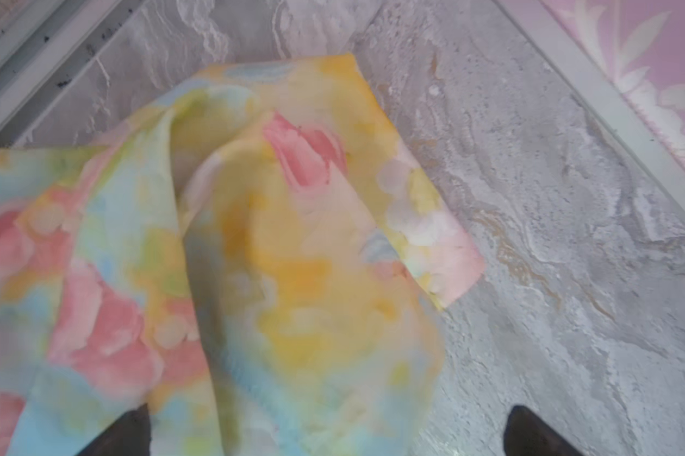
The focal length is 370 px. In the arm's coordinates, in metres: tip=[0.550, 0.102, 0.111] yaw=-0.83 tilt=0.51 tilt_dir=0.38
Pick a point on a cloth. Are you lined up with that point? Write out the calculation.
Cloth: at (213, 268)
Going straight down, the gripper lands at: (312, 395)
Offset right in the image ≈ -0.030 m
Offset up in the image ≈ 0.037 m
Image right, in the arm's axes = (cos(yaw), sin(yaw)) = (cos(-0.83), sin(-0.83)) = (0.675, -0.738)
Image up, in the arm's axes = (-sin(yaw), cos(yaw)) = (0.738, 0.675)
Move = offset right × image right + offset up × image up = -0.030 × (0.675, -0.738) + 0.037 × (0.738, 0.675) = (0.007, 0.047) m
New position = tip + move = (0.550, 0.102) + (0.007, 0.047) = (0.557, 0.149) m
Distance to move = √(0.007² + 0.047²) = 0.048 m
Lined up (within 0.02 m)? 0.048 ≥ 0.02, so no
